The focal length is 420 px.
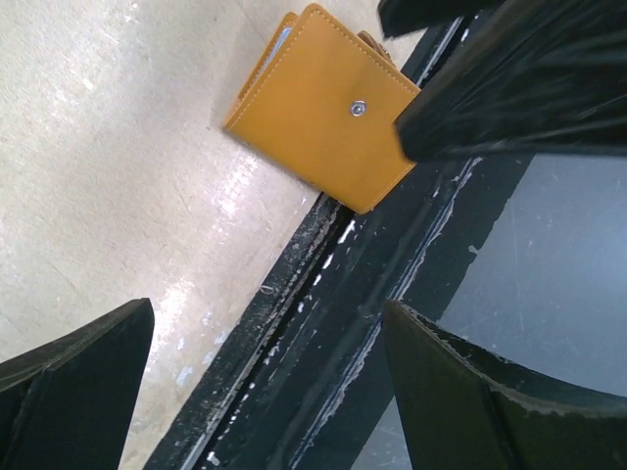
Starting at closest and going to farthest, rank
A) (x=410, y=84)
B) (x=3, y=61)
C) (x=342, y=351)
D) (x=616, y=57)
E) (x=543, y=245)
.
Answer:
(x=616, y=57) → (x=3, y=61) → (x=410, y=84) → (x=342, y=351) → (x=543, y=245)

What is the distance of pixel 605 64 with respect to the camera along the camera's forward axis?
3.41 inches

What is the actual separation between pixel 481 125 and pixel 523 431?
66 millimetres

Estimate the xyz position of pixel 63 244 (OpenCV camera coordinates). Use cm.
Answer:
(-12.6, 0.5, 20.2)

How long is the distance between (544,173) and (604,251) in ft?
0.413

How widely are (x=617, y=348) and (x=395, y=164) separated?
0.378m

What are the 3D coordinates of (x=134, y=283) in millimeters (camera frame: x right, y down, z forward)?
(-97, 26, 222)

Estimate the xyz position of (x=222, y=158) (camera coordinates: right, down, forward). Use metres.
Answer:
(-0.051, -0.043, 0.234)

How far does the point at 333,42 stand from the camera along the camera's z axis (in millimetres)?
205

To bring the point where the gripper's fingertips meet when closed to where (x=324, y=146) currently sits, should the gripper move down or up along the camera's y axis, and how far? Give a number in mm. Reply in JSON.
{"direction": "up", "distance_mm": 74}

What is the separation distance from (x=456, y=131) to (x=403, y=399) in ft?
0.244

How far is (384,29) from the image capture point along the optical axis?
147mm

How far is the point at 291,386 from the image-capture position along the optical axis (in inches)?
10.93

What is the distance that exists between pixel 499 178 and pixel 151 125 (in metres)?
0.252

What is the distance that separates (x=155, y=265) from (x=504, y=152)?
0.602 feet

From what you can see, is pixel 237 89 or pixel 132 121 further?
pixel 237 89

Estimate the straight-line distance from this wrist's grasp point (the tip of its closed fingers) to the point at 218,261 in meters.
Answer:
0.104

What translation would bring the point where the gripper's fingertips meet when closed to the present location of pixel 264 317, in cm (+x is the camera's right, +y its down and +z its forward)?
(-1.4, 2.7, 11.6)

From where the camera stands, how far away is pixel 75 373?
8.9 centimetres

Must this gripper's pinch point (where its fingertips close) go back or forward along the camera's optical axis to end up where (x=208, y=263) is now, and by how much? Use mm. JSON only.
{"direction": "forward", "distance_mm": 93}

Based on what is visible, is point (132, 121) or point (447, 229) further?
point (447, 229)

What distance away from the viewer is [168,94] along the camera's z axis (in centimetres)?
21.4

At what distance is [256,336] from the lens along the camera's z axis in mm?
264

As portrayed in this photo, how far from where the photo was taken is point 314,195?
265 mm

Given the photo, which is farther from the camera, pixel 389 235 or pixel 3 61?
pixel 389 235

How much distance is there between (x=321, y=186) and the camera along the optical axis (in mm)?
248

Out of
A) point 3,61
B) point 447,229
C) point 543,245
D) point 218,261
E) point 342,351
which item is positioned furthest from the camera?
point 543,245
